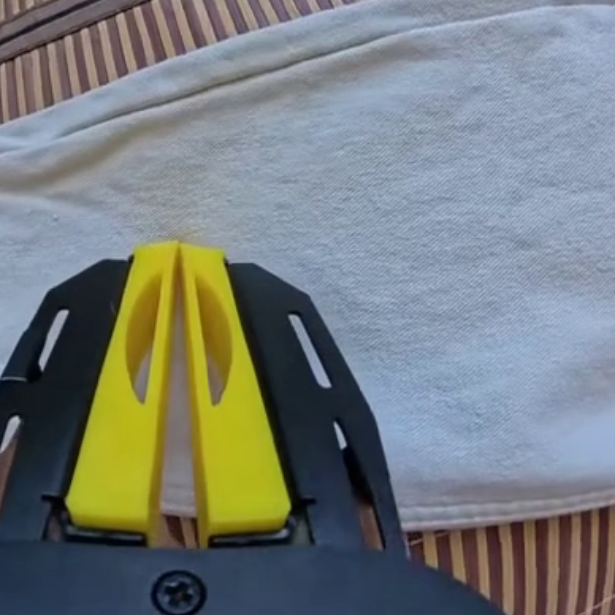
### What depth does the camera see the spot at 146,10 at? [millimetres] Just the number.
213

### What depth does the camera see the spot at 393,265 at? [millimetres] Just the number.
205

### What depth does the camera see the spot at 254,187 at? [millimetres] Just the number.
208

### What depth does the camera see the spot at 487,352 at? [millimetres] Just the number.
198

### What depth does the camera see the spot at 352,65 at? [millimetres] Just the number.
210

